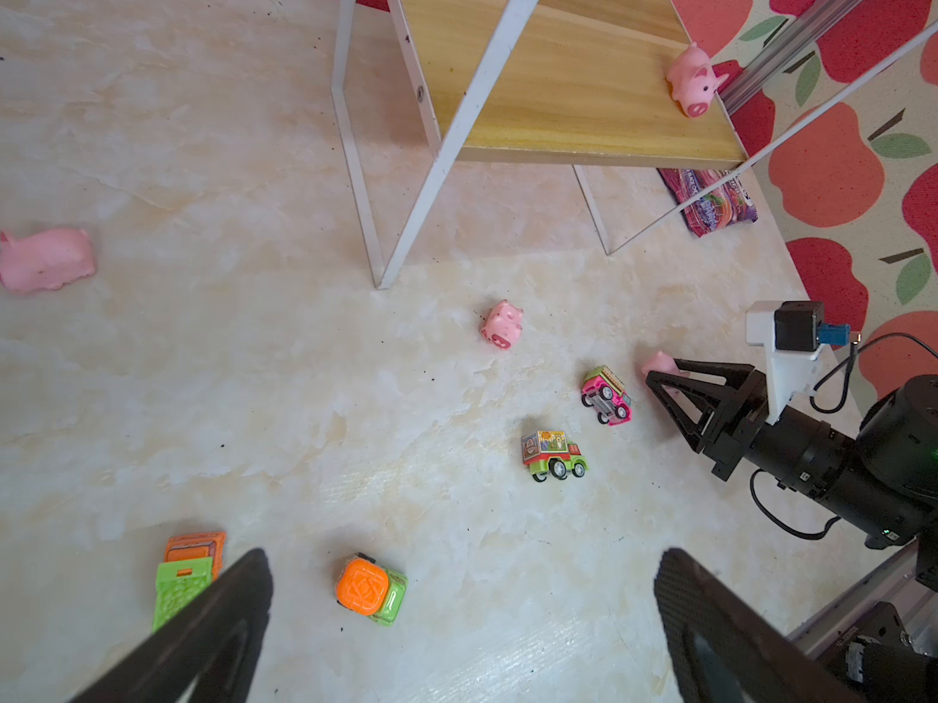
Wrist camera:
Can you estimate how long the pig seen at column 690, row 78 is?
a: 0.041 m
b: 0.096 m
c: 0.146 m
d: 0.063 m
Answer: a: 0.041 m
